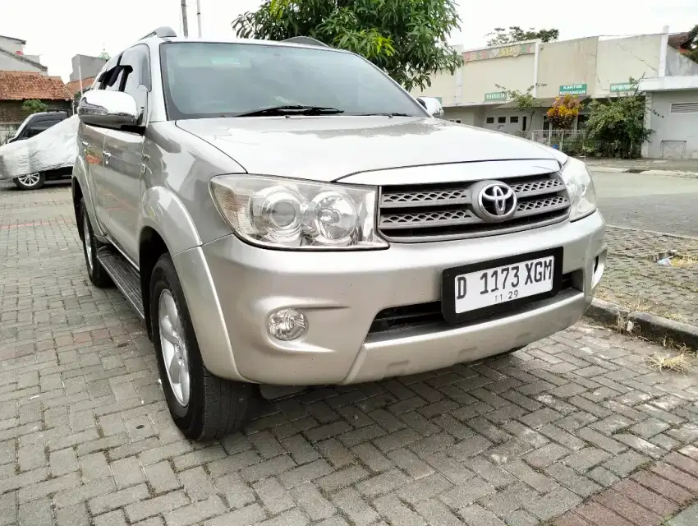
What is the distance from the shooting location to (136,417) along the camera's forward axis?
114 inches

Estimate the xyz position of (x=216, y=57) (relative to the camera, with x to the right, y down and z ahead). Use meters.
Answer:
(-0.73, -1.12, 3.32)

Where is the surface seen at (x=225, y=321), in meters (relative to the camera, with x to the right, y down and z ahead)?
(-0.42, 0.20, 2.08)

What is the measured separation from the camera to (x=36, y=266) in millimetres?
6422

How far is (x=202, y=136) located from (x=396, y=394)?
157 centimetres

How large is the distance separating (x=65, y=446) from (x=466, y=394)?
1.88 metres

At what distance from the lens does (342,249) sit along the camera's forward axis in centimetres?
204

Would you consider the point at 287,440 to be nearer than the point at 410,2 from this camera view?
Yes

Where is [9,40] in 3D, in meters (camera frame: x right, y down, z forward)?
(-30.52, -19.97, 54.34)

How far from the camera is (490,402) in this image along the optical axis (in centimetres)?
298

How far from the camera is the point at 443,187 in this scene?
7.23ft

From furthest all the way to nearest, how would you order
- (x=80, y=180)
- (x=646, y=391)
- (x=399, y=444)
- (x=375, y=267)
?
(x=80, y=180), (x=646, y=391), (x=399, y=444), (x=375, y=267)

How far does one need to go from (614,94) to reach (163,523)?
29816mm

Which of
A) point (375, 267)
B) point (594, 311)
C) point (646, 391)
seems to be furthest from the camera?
point (594, 311)

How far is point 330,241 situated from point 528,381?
1.71 metres

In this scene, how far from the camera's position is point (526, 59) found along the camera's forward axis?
103ft

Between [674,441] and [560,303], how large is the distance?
80 centimetres

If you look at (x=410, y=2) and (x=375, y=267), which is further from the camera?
(x=410, y=2)

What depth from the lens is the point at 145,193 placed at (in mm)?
2719

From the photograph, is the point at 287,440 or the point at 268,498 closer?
the point at 268,498

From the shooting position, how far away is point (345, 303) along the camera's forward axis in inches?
78.8

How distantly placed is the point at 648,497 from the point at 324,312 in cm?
137

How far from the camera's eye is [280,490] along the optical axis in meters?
2.29
